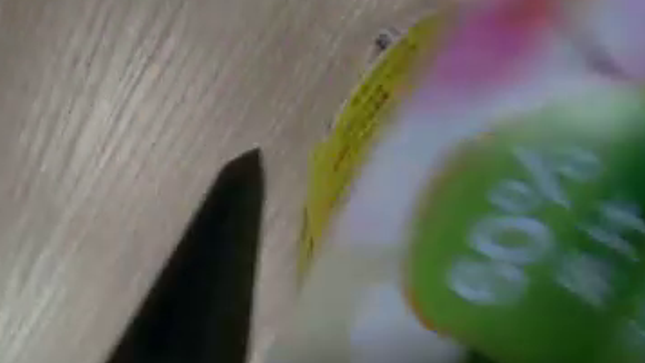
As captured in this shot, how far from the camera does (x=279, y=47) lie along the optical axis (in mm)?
185

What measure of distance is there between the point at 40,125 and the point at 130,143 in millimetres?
32

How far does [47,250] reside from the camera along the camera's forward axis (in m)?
0.229

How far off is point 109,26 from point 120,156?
44 mm

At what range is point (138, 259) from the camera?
0.736 feet

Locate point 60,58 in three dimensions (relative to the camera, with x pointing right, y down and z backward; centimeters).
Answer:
(-8.5, -4.0, -19.7)

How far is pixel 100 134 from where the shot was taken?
0.674ft

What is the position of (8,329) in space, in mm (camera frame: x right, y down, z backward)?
(-130, 62, -249)

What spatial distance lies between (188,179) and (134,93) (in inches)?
1.33

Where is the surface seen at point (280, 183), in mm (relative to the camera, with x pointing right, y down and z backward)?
(-14, 1, -205)

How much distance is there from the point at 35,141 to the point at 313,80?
10.1cm

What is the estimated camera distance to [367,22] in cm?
17.9

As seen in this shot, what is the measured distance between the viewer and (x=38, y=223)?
224 millimetres

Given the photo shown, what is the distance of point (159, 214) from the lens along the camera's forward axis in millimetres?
215

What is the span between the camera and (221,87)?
19.3 centimetres

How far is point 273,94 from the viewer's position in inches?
7.53
